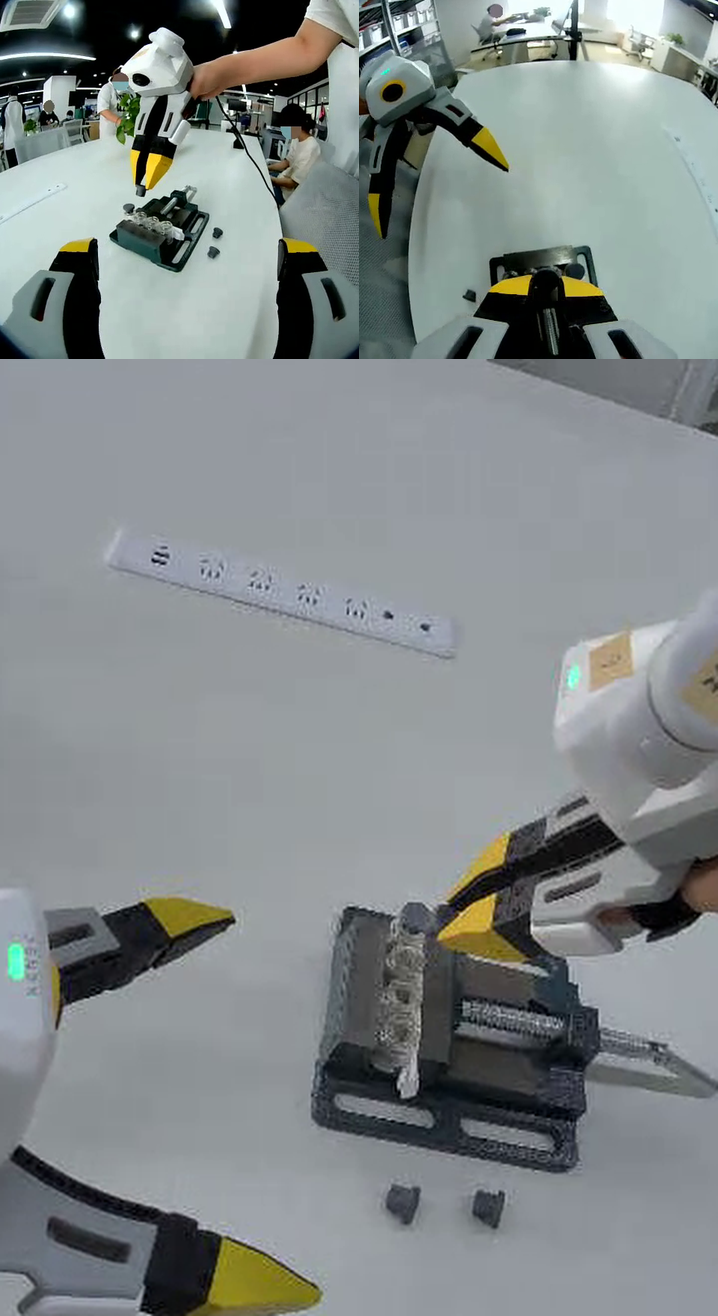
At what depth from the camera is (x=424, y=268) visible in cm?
21.1

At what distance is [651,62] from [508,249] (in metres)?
4.181

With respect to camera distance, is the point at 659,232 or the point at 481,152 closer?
the point at 481,152

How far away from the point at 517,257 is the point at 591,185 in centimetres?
16.6

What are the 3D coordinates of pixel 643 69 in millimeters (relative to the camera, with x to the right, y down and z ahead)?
(486, -532, 602)

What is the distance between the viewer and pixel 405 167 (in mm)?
291

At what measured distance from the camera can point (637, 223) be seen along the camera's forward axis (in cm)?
23.7

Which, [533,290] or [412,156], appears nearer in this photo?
[533,290]

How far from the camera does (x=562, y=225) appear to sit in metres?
0.244

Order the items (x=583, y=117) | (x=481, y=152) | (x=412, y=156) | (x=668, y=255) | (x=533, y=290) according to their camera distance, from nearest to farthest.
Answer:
1. (x=533, y=290)
2. (x=481, y=152)
3. (x=668, y=255)
4. (x=583, y=117)
5. (x=412, y=156)

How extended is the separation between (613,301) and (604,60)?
136.67 inches

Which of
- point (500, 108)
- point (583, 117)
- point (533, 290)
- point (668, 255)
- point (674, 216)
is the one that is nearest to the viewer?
point (533, 290)

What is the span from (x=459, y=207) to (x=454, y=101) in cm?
16.8

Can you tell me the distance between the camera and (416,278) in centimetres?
20.0

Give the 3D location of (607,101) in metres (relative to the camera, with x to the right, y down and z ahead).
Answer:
(0.183, -0.211, 0.415)

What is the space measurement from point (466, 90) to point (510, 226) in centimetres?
47.1

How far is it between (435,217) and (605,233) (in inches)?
10.74

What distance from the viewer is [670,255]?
202mm

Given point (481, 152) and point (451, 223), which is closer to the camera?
point (481, 152)

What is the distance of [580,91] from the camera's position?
0.441m

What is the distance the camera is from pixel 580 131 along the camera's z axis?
348 millimetres

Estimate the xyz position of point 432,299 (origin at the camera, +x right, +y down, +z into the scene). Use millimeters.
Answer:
(-162, 176, 184)

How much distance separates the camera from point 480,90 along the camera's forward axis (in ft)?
1.555
